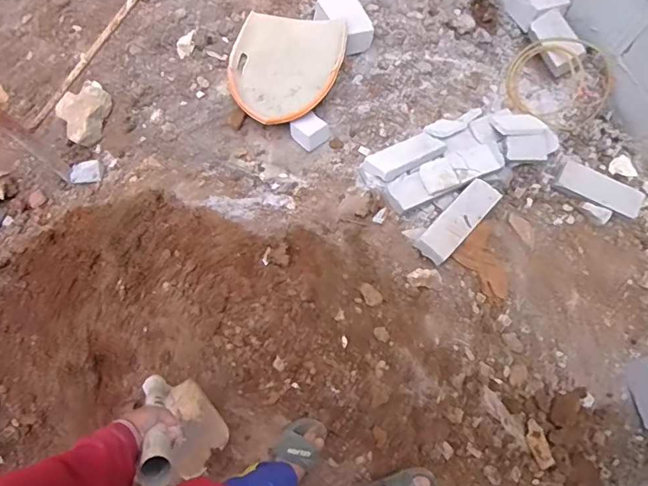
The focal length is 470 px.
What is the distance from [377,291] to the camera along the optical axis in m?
1.492

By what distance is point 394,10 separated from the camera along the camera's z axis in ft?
6.141

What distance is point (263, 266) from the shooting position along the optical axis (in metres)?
1.464

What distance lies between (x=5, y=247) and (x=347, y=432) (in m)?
1.235

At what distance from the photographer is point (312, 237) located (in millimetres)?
1560

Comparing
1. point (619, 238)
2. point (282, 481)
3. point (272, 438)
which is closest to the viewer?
point (282, 481)

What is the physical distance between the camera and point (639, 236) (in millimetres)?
1765

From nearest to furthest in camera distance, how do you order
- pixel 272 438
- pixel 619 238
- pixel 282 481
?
pixel 282 481 < pixel 272 438 < pixel 619 238

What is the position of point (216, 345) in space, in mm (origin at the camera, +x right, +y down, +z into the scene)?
(-324, 307, 1380)

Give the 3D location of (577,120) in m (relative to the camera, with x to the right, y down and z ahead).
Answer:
(0.933, -0.456, 1.805)

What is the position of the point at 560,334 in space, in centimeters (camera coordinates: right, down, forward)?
(75.6, 29.3, 157.2)

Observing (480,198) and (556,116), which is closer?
(480,198)

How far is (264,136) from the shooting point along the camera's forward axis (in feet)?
5.590

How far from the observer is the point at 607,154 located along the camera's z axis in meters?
1.822

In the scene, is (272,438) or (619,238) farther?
(619,238)

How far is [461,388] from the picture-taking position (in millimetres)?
1476

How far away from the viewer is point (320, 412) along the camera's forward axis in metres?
1.400

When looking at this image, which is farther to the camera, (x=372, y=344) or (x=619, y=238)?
(x=619, y=238)

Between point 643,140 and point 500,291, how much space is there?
0.854 metres

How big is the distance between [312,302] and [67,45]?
133.4 cm

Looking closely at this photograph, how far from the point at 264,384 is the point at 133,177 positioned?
804mm

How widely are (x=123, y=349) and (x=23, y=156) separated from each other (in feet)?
2.744

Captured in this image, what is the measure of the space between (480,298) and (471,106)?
2.405 ft
